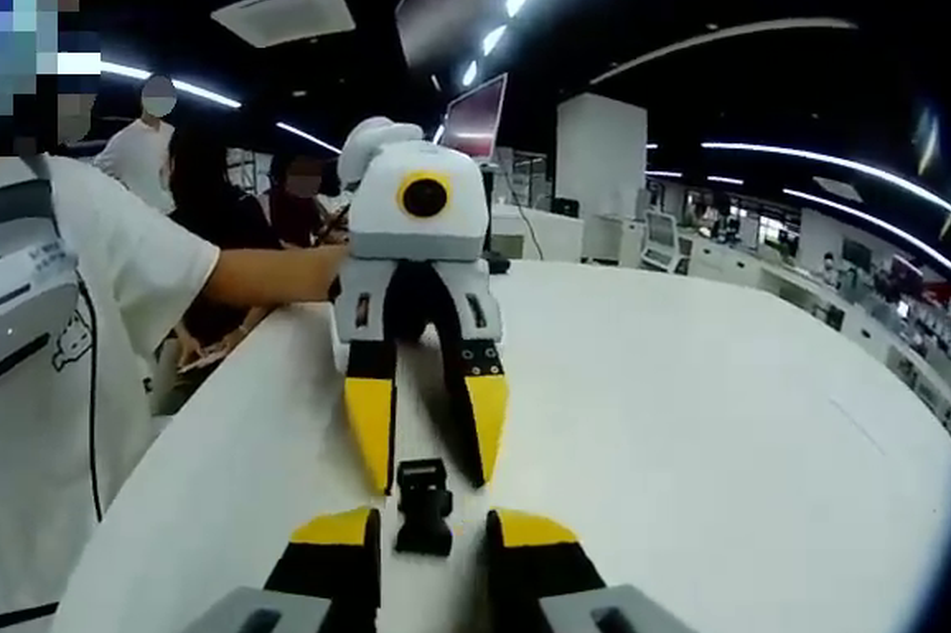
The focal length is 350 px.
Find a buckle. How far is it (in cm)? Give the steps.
Position in the image: (422, 505)
Endpoints: (398, 506), (453, 508)
Size in the image = sqrt((453 - 398)^2 + (508 - 506)^2) = 55 px
True size: about 2.3 cm
Depth = focal length * true size / size in the image = 350 * 2.3 / 55 = 14.6 cm
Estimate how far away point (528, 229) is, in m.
1.857
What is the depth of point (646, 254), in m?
2.803
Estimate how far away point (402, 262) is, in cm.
19.9
